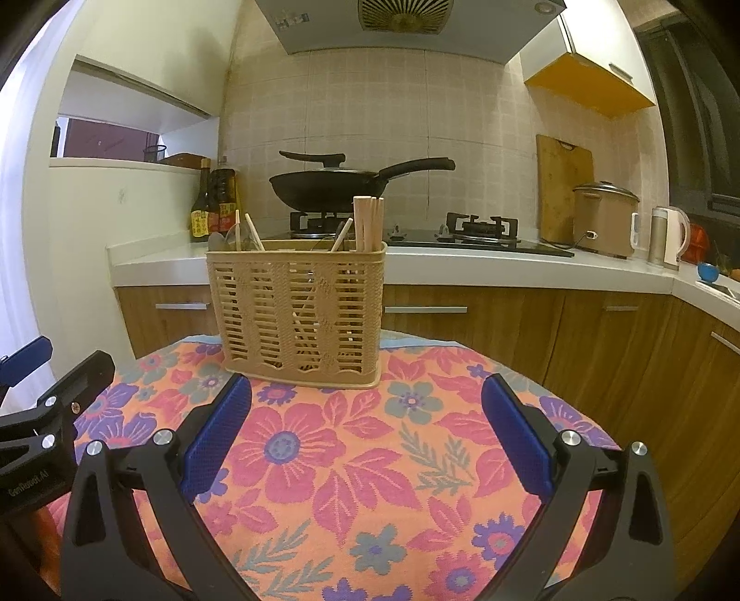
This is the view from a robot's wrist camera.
### Is the cutting board located at x=562, y=194 at a shallower depth than the tan slatted utensil basket located at x=301, y=315? Reply YES or NO.
NO

### What's the depth to the floral cloth located at x=370, y=463, in metres?
0.199 metres

### How far is the white counter located at x=463, y=266 from me, looking through this camera, in metres?
0.450 metres

### i need the depth for the black wok located at x=333, y=187
Answer in metres.
0.612 metres

### Camera distance of pixel x=181, y=152, in metres?
0.891 metres

### The floral cloth located at x=370, y=463 from the tan slatted utensil basket located at x=301, y=315, distance, in metres?
0.151 metres

### How far away does pixel x=258, y=151 sit from the point where this was shot, in metres?
0.930 metres

### Report the point-to-point distance between pixel x=534, y=309 and the white counter located at x=463, y=266. Answer in metres.
0.190 metres

